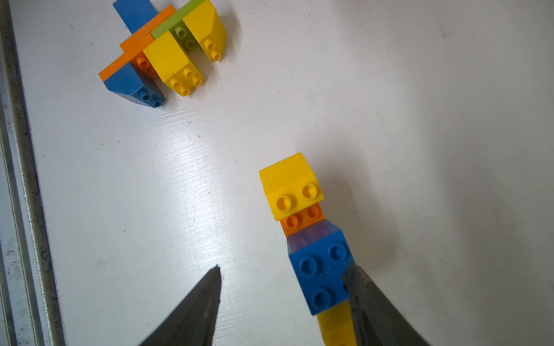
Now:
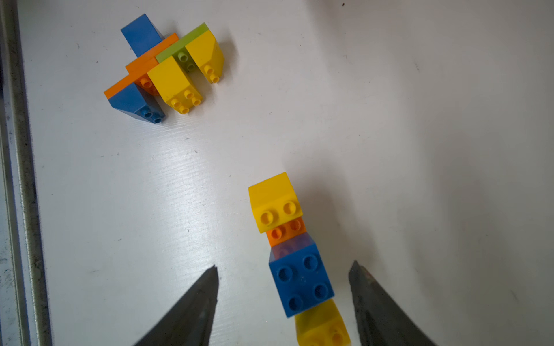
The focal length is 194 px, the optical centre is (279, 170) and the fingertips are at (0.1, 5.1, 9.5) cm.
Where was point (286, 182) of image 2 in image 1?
[303, 163]
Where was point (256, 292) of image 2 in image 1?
[266, 283]
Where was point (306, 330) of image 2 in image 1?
[332, 328]
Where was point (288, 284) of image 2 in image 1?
[313, 278]
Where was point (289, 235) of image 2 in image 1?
[306, 223]
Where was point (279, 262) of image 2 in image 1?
[301, 254]
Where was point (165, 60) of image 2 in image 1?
[161, 36]
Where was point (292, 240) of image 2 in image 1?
[310, 228]
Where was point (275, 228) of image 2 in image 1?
[291, 215]
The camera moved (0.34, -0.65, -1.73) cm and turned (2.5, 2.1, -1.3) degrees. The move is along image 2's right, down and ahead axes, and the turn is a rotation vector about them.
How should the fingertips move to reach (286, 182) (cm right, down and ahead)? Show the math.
Match in image 1: (303, 163)
Lens distortion: small, but non-square pixels can throw off triangulation
Estimated depth ~ 14.7 cm
Right of the camera = (x - centre x) * depth / focal length = (286 - 279) * 14.7 / 194 = 0.5 cm
Down from the camera = (y - centre y) * depth / focal length = (182 - 170) * 14.7 / 194 = 0.9 cm
Offset = (right, down, depth) - fingertips = (0.5, 0.9, 14.7) - (0.1, 5.1, 9.5) = (0.4, -4.2, 5.2) cm
Would the fingertips close on that exact spot? no
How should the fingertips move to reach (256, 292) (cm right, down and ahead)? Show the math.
Match in image 1: (266, 283)
Lens distortion: small
Corrected for the turn = (266, 283) rotated by (-2.5, -2.1, 1.3) degrees = (256, 295)
Shift in y = 295 - 292 = 3 px, too small to triangulate
Estimated depth ~ 21.1 cm
Right of the camera ~ -2.6 cm
Down from the camera ~ 12.4 cm
Offset = (right, down, depth) - fingertips = (-2.6, 12.4, 21.1) - (0.1, 5.1, 9.5) = (-2.7, 7.3, 11.6) cm
Would the fingertips close on that exact spot? no
